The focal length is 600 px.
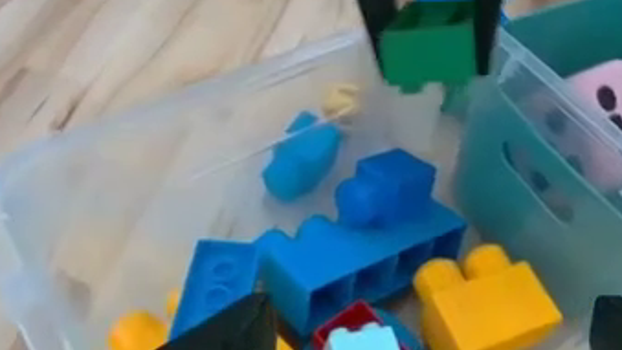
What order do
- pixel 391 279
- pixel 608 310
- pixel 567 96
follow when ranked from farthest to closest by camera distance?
pixel 391 279
pixel 567 96
pixel 608 310

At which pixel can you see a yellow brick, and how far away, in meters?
(488, 305), 0.301 meters

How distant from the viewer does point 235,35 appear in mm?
513

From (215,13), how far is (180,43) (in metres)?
0.049

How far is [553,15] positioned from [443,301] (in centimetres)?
21.9

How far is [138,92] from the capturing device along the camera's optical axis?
46.1 cm

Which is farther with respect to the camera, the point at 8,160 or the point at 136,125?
the point at 136,125

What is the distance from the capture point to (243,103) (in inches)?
10.65

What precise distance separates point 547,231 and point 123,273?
0.823 ft

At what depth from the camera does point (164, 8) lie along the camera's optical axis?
0.526 m

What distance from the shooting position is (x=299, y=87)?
0.932 feet

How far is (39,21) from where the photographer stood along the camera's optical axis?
1.631 feet

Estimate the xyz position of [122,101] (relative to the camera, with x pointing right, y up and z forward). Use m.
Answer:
(-0.133, 0.051, 0.452)

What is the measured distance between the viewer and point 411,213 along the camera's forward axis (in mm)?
351

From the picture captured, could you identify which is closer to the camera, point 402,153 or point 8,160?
point 8,160

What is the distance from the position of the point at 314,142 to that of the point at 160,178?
0.158 meters

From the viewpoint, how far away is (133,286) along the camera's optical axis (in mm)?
361

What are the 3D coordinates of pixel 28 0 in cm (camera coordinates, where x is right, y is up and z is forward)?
(-22.0, 13.6, 51.1)
